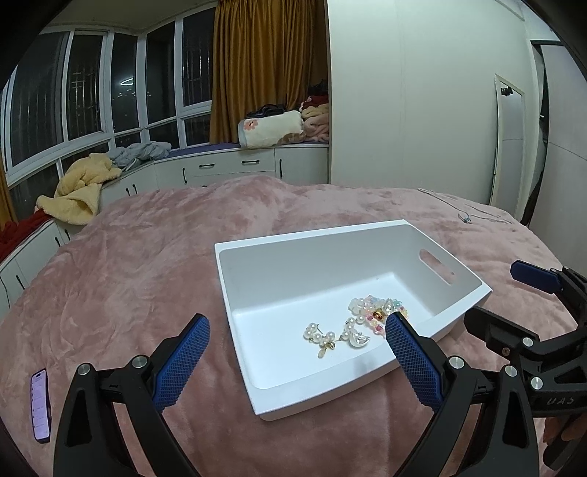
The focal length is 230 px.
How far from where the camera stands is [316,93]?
4.922 feet

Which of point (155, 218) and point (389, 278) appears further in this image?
point (155, 218)

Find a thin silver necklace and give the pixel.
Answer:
(468, 218)

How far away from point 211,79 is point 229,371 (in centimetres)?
249.3

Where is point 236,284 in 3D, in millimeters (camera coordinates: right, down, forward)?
(-70, 37, 262)

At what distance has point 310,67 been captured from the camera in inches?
56.30

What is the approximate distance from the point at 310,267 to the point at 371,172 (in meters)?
1.074

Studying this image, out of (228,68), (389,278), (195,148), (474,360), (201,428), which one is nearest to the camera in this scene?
(201,428)

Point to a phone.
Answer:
[40, 406]

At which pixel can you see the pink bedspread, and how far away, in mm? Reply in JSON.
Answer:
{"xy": [147, 257], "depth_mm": 414}

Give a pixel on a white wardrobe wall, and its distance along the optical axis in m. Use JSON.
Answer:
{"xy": [422, 110], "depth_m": 0.933}

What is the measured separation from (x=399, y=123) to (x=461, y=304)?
1183mm

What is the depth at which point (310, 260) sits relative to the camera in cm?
28.6

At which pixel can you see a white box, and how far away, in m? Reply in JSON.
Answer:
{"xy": [323, 242], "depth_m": 0.278}

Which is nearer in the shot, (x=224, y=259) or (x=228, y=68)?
(x=224, y=259)

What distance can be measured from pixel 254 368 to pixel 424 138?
1.378 meters

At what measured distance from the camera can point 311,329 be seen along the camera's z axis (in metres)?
0.268

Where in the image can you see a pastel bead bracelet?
(378, 312)

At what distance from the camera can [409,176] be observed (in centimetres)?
116.4

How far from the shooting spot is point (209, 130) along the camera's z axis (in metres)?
1.927

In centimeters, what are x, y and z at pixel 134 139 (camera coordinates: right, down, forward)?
(-181.3, -128.6, 181.5)

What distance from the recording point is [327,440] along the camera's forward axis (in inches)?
6.14

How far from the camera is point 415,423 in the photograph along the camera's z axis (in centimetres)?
16.2
